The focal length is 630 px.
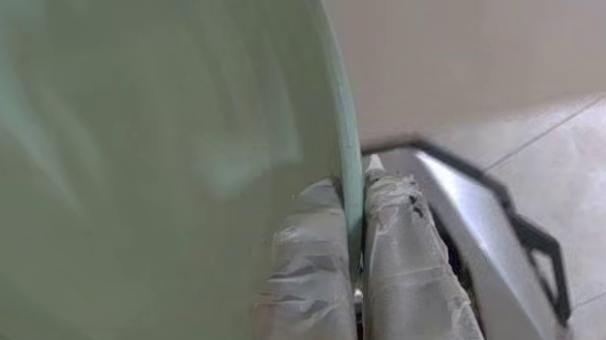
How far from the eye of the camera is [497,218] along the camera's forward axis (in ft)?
3.038

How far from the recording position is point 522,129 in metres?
1.109

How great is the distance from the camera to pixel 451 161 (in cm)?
91.4

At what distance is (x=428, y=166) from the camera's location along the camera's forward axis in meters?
0.902

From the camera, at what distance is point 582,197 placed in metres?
1.127
